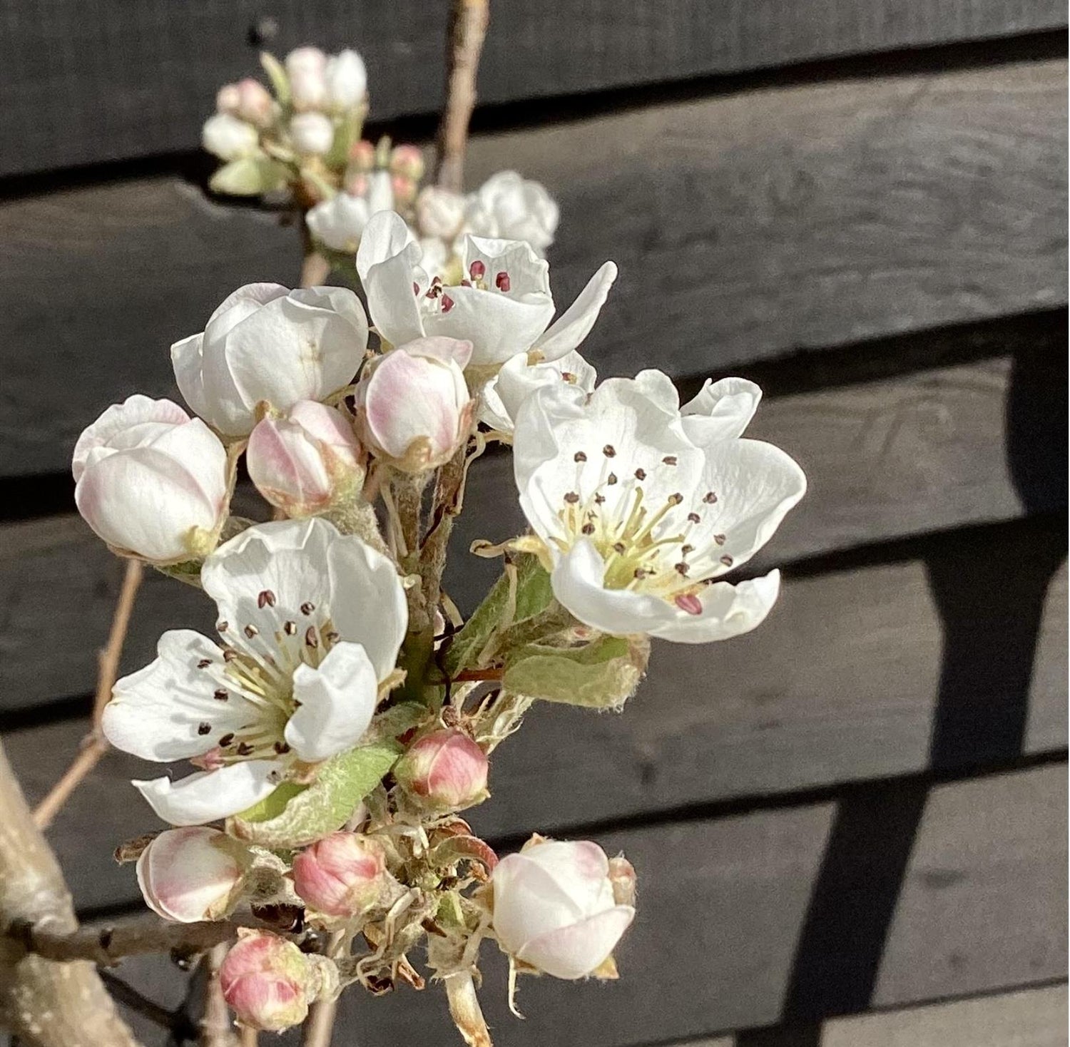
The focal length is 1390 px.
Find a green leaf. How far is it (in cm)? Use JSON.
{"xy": [316, 800], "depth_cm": 14.5}
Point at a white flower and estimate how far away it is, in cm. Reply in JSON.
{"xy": [265, 668], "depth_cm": 16.5}
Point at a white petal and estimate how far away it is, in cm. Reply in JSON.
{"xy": [175, 702], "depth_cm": 16.3}
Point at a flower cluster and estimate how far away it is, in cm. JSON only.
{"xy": [372, 613], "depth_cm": 15.3}
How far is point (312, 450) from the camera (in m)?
0.15
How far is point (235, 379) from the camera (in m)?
0.15
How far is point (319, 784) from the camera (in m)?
0.15
